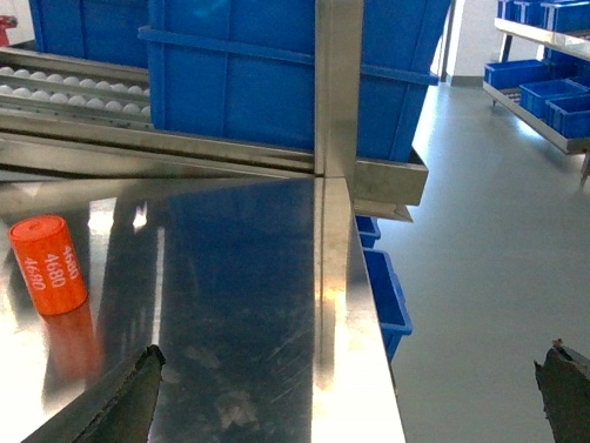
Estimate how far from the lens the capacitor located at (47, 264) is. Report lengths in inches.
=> 16.5 in
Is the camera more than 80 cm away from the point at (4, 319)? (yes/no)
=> no
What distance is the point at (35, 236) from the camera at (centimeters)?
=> 41.0 cm
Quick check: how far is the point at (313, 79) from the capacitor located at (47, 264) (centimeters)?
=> 50.6 cm
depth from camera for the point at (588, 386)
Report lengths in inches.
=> 3.1 in
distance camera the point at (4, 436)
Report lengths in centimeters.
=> 31.8 cm
